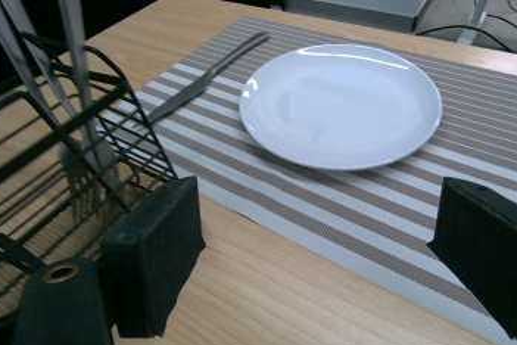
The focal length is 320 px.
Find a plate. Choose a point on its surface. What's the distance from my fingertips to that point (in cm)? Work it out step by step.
Where the fingertips would meet: at (314, 195), depth ≈ 11.2 cm
Plate: at (342, 103), depth ≈ 33.8 cm
Ahead = object depth - fingertip depth = 33.8 - 11.2 = 22.6 cm
Right of the fingertips ≈ 4.7 cm
Down from the fingertips ≈ -8.3 cm
Straight-line distance = √(ahead² + right² + down²) = √(22.6² + 4.7² + (-8.3)²) = 24.5 cm
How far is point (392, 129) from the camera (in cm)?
31.0
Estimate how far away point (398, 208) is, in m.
0.258
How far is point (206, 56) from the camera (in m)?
0.429
